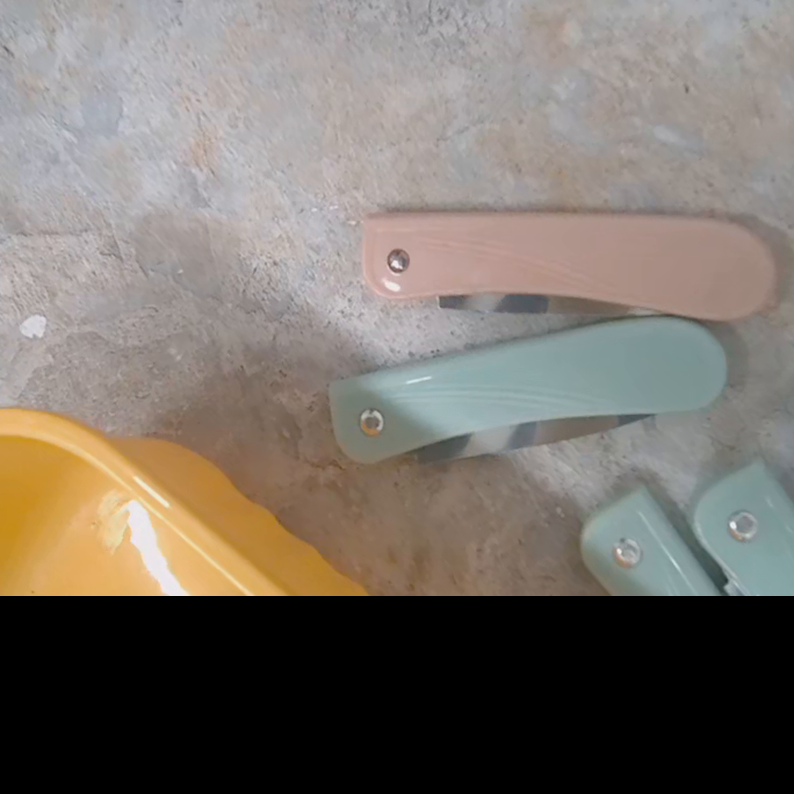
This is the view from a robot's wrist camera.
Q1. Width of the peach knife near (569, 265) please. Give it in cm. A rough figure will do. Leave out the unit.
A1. 2

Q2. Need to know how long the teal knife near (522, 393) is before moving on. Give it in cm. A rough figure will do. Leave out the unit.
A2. 10

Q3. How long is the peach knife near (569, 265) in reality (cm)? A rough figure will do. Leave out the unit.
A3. 10

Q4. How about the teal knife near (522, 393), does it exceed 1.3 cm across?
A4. Yes

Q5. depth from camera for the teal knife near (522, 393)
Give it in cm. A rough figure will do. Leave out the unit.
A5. 20

